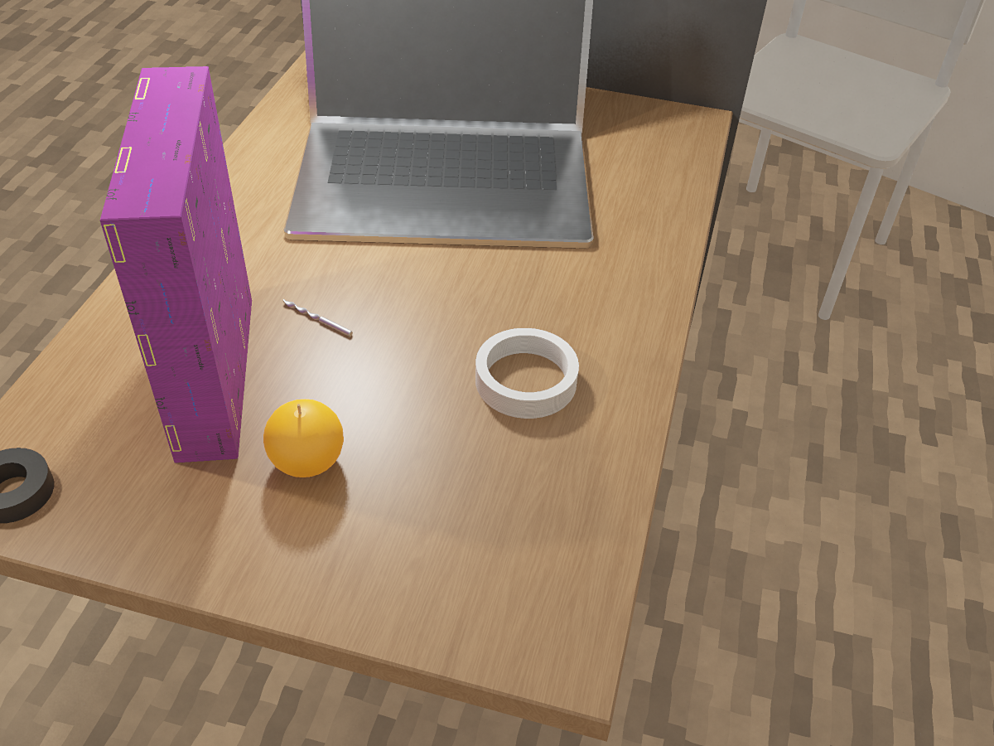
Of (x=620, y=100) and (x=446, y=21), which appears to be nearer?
(x=446, y=21)

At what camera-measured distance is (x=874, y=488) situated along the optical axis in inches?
80.38

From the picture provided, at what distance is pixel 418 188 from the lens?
113.1 centimetres

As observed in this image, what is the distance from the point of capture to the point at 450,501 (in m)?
0.833

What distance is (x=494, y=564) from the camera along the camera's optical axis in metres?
0.790

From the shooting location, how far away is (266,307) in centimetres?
99.6

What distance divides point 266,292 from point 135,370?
0.156 m

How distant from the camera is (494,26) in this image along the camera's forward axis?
1159 millimetres

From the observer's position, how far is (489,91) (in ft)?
3.943

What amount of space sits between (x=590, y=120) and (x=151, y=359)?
2.333 ft

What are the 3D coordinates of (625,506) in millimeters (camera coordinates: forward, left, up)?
(835, -109, -113)

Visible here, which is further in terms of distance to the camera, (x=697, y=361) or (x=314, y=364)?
(x=697, y=361)

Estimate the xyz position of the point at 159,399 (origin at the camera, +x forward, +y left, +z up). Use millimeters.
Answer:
(795, 272, -21)

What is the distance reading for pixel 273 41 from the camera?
3306mm

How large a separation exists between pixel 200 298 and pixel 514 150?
1.855 feet

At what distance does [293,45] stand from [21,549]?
281.2 centimetres

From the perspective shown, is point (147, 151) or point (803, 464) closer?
point (147, 151)
